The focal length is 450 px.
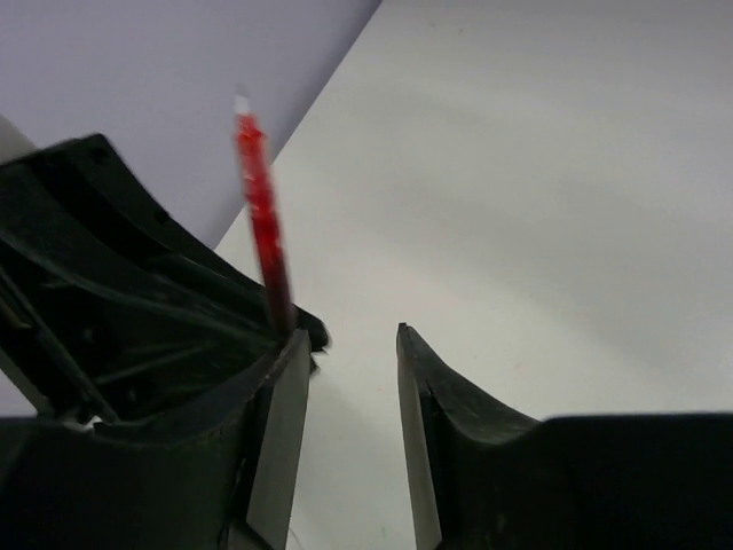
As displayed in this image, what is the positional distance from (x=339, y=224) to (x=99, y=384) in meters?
0.402

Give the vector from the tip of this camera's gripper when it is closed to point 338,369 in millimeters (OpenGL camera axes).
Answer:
(-26, -76, -324)

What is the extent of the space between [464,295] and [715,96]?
25.7 cm

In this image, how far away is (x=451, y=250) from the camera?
1.471ft

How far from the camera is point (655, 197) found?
0.360 meters

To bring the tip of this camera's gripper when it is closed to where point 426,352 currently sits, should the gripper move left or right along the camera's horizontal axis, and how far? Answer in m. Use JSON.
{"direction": "right", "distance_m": 0.020}

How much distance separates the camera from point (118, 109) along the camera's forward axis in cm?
54.6

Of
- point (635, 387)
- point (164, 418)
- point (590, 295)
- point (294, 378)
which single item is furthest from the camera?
point (590, 295)

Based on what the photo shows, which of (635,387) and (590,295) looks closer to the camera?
(635,387)

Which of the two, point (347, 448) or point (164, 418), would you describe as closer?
point (164, 418)

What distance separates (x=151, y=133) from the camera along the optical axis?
22.84 inches

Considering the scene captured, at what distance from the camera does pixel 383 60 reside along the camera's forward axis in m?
0.617

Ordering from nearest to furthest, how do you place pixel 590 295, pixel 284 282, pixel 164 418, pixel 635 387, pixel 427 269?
1. pixel 164 418
2. pixel 284 282
3. pixel 635 387
4. pixel 590 295
5. pixel 427 269

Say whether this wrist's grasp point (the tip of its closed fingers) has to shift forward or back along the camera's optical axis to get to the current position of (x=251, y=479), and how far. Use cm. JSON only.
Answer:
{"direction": "back", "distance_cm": 7.4}

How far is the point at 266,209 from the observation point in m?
0.141

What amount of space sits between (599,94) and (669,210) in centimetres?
13.8

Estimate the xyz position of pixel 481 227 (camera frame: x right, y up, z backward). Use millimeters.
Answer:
(109, 49, -439)

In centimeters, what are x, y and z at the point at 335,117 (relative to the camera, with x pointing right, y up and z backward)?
(-4.7, 22.4, -63.0)

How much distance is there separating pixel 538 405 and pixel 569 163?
0.715 feet

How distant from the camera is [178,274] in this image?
173 millimetres

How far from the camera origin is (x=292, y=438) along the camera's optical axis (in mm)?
112

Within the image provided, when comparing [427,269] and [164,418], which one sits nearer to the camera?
[164,418]

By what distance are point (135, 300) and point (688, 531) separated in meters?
0.159

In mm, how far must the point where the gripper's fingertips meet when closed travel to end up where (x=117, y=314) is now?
87

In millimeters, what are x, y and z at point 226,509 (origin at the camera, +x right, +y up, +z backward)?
(-20, -33, -64)

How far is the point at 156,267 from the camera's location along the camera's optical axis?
6.76 inches

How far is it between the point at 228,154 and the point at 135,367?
0.542 metres
